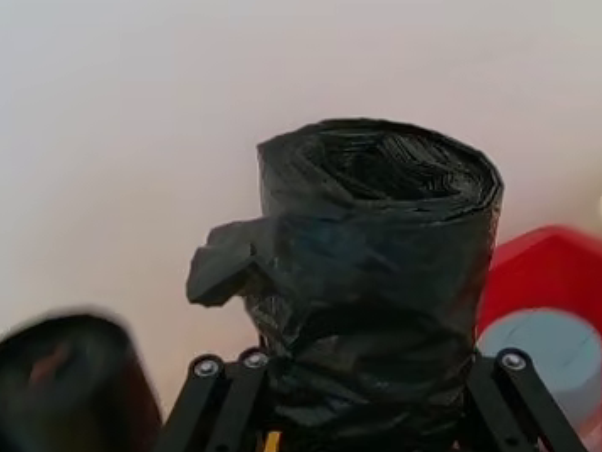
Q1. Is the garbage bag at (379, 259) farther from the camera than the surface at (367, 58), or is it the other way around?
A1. The surface at (367, 58), I'd say.

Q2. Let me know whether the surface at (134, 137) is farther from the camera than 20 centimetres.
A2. Yes.

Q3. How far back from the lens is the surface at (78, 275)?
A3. 29 centimetres from the camera.

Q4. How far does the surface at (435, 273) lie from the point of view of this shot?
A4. 11 centimetres or so.

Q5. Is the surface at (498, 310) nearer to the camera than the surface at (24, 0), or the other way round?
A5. Looks like the surface at (24, 0).

